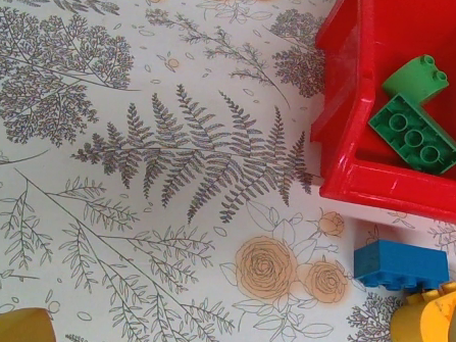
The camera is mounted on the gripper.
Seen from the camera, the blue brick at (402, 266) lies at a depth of 24 centimeters.
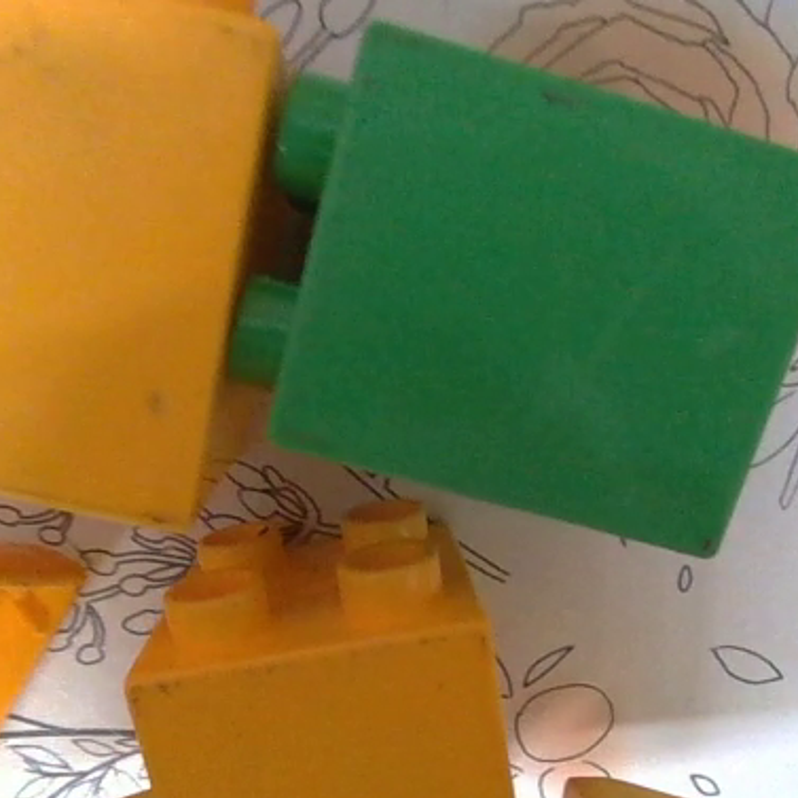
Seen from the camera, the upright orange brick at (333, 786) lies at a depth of 7 centimeters.
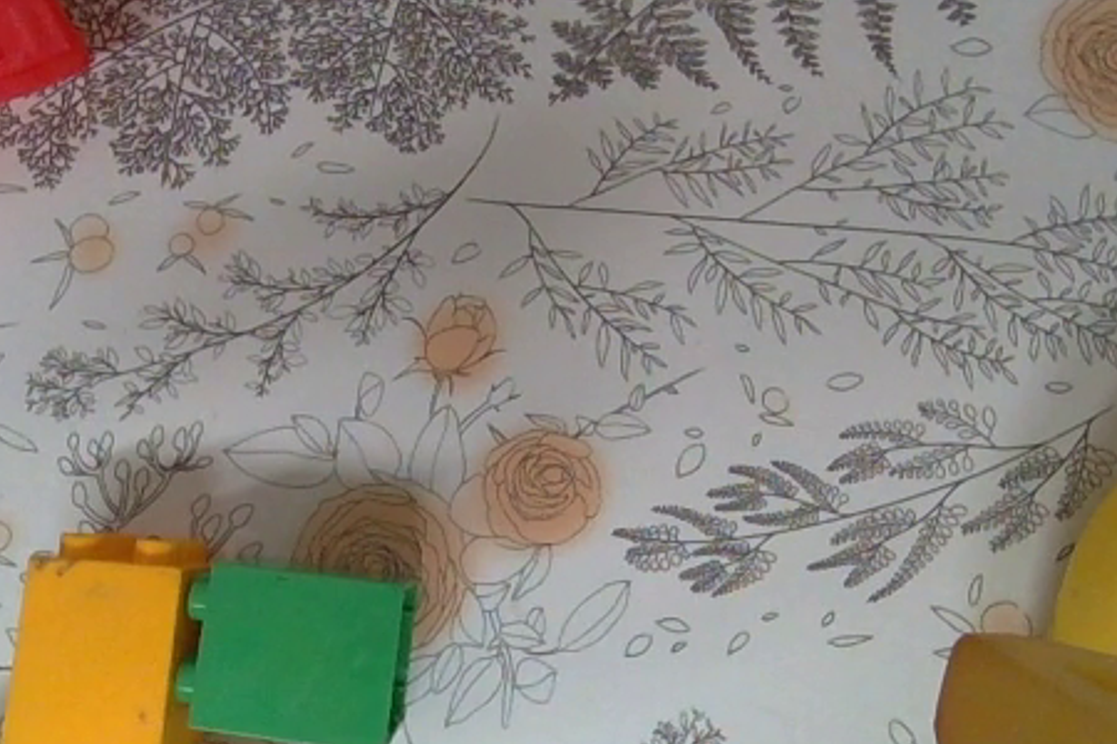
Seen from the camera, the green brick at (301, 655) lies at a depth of 18 centimeters.
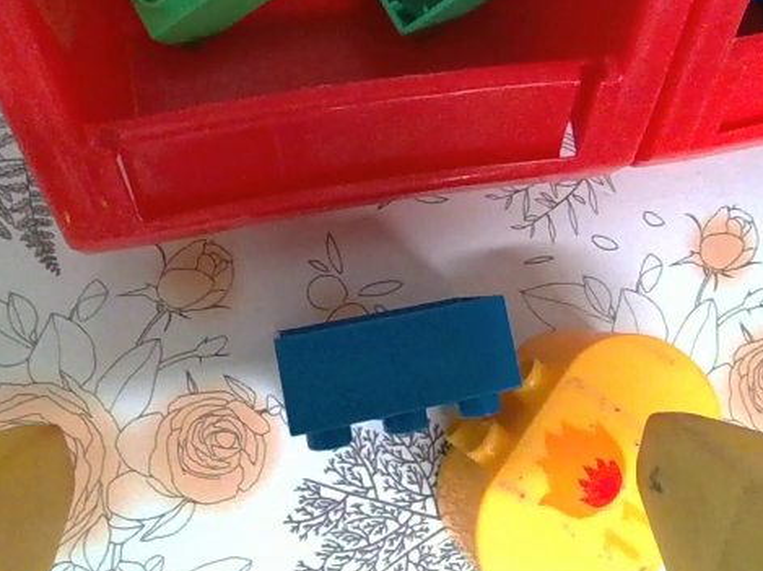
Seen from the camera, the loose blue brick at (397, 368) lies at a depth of 13 centimeters.
